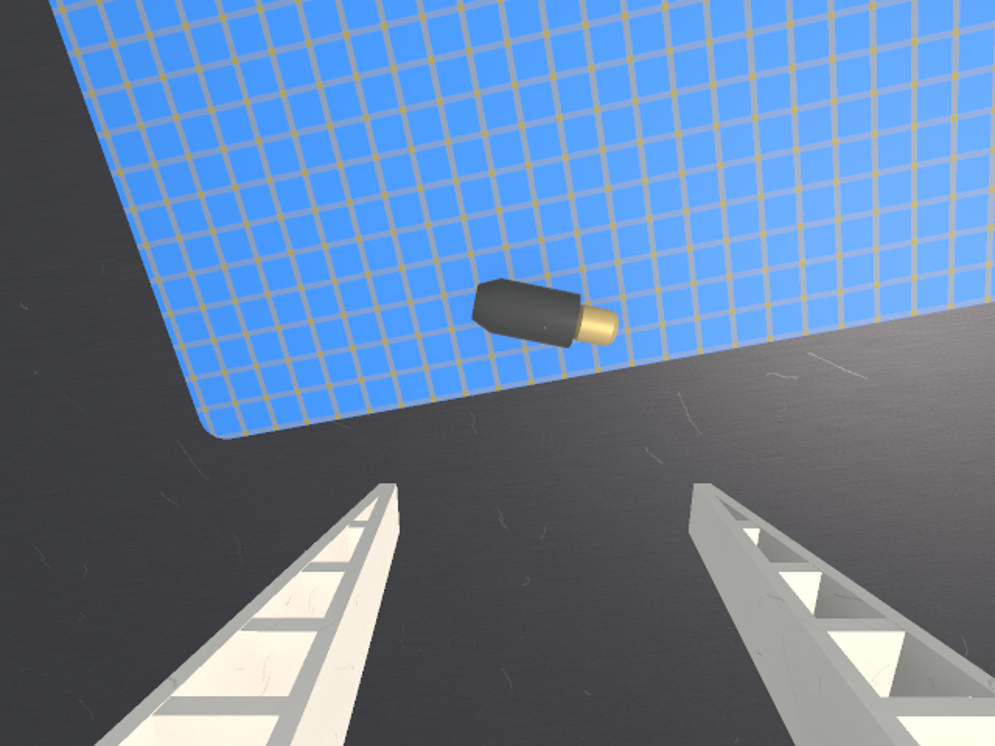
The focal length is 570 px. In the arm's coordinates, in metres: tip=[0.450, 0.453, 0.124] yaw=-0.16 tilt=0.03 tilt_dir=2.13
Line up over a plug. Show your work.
Plug: at (541, 314)
Spot straight below the gripper: (532, 392)
Error right in the image ≈ 0.002 m
Error up in the image ≈ 0.032 m
Image right, in the arm's axes = (cos(yaw), sin(yaw)) = (cos(-0.16), sin(-0.16)) = (0.987, -0.159)
Image up, in the arm's axes = (-sin(yaw), cos(yaw)) = (0.159, 0.987)
Move = error right × image right + error up × image up = 0.002 × (0.987, -0.159) + 0.032 × (0.159, 0.987) = (0.007, 0.031) m
New position = tip + move = (0.450, 0.453) + (0.007, 0.031) = (0.457, 0.484) m
Length of the move = √(0.007² + 0.031²) = 0.032 m
Lined up before the move (within 0.02 m)? 0.032 ≥ 0.02, so no
